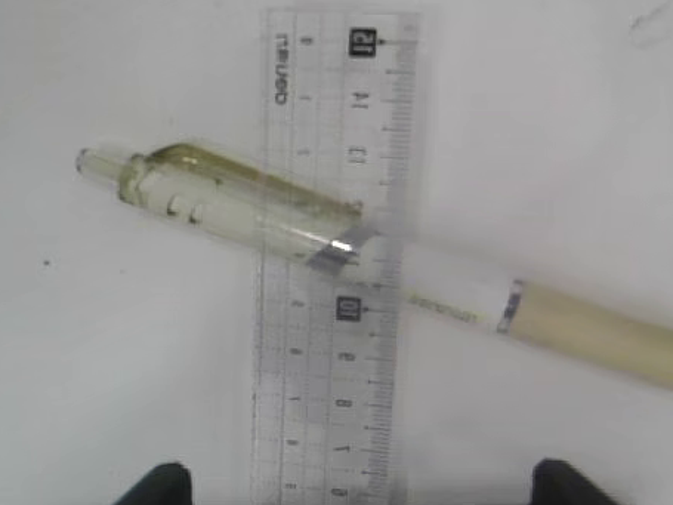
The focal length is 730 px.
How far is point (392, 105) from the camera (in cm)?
14.7
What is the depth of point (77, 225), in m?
0.166
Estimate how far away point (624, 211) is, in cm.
14.3
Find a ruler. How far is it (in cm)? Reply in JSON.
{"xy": [339, 68], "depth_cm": 14.7}
